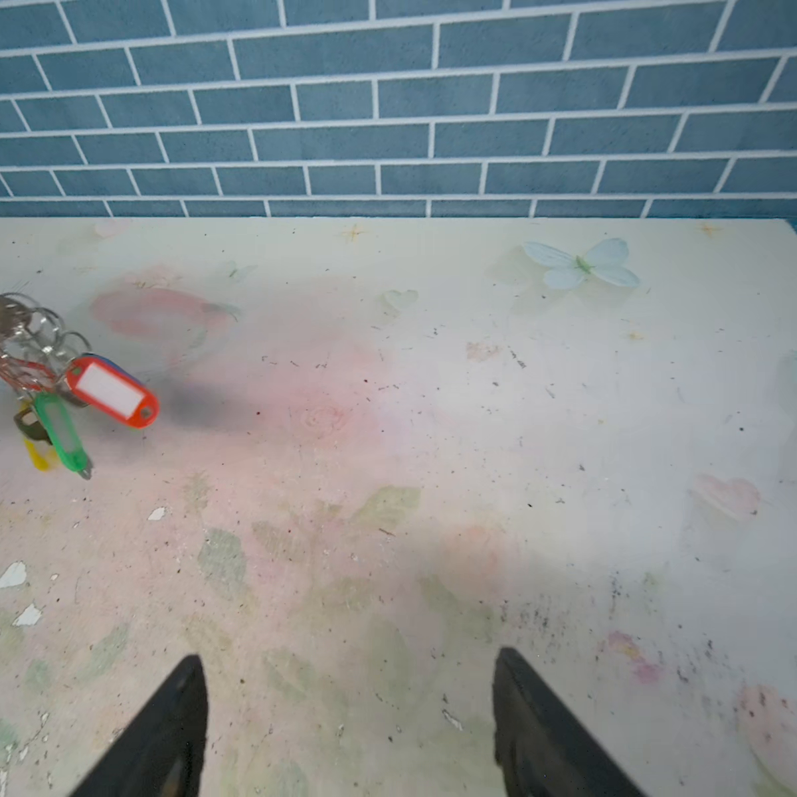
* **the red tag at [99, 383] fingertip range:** 22.4 cm
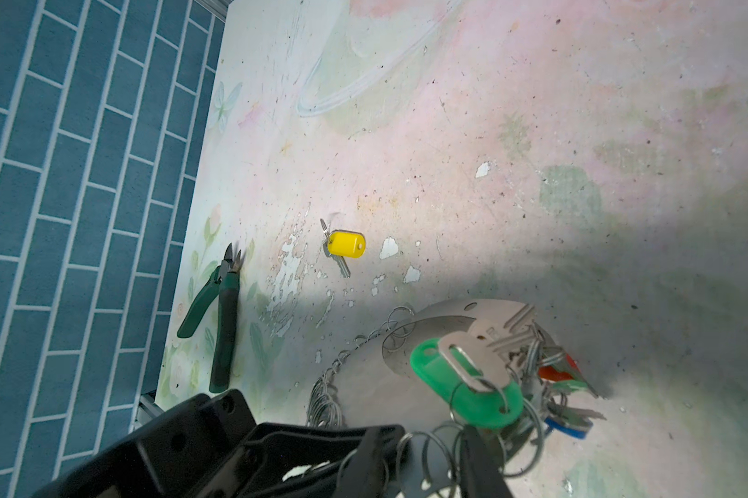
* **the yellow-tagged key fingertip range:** 23.0 cm
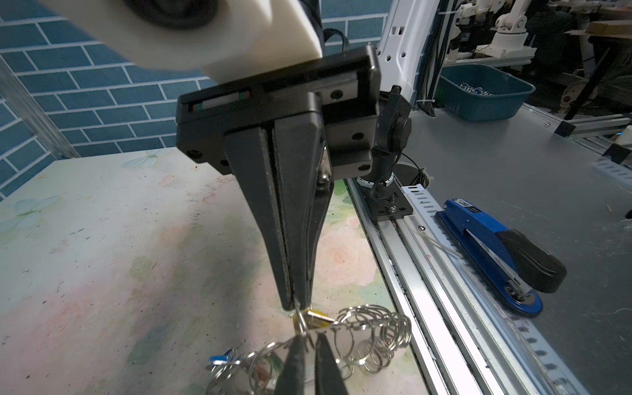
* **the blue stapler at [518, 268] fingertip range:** 26.4 cm
